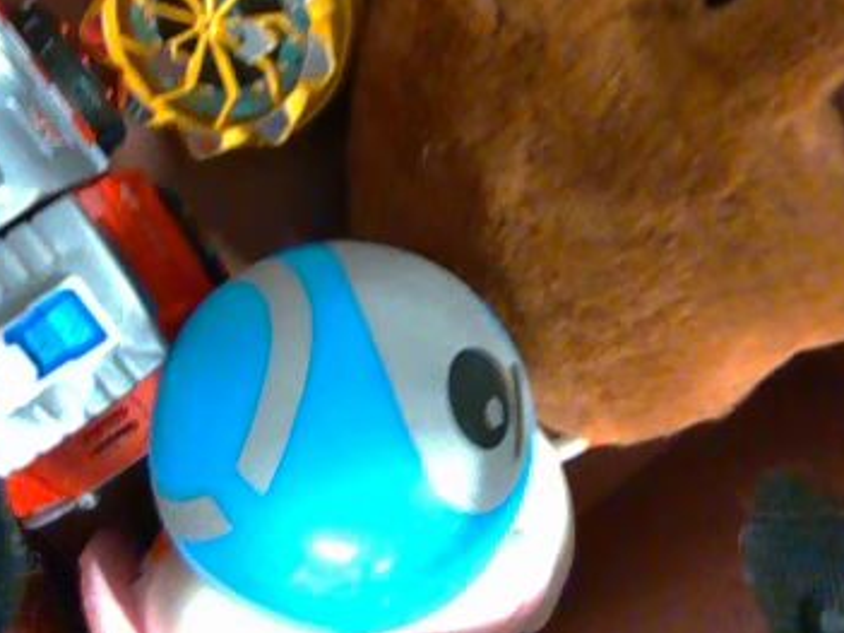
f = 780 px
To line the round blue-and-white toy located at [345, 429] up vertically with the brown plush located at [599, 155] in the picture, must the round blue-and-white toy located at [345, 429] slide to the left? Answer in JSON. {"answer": "no"}
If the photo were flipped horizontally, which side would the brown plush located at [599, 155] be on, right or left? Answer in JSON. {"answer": "left"}
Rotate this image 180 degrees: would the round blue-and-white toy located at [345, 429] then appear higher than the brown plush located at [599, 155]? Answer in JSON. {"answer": "yes"}
